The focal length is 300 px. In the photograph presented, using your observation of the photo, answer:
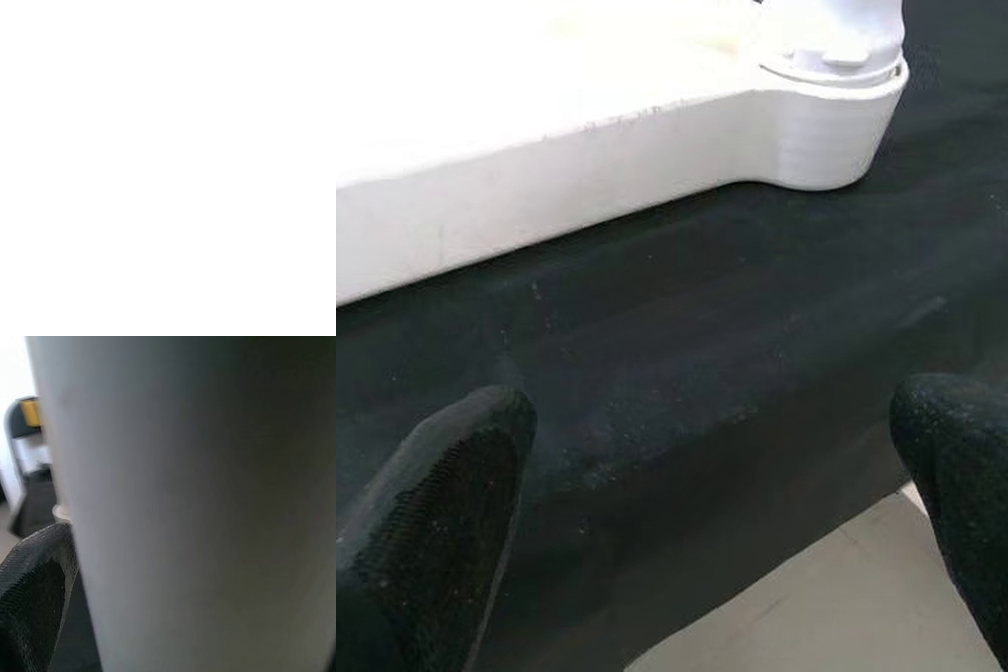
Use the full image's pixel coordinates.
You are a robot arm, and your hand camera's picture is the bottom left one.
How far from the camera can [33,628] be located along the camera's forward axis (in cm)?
6.2

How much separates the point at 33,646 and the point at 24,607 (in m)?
0.01

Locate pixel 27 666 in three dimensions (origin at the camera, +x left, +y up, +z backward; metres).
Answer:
(0.029, -0.034, -0.061)

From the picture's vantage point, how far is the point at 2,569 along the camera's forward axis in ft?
0.21

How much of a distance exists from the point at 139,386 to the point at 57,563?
4.9 cm

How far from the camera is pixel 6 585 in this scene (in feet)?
0.19

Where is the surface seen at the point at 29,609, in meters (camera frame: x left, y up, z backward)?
(0.029, -0.022, -0.061)

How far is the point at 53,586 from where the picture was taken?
0.07 metres

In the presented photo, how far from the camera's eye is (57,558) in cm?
7.2

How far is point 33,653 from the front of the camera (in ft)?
0.20

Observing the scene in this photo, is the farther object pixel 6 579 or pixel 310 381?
pixel 6 579

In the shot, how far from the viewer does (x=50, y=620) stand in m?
0.07

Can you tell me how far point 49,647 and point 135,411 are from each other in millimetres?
59

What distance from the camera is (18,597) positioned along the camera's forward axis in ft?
0.19
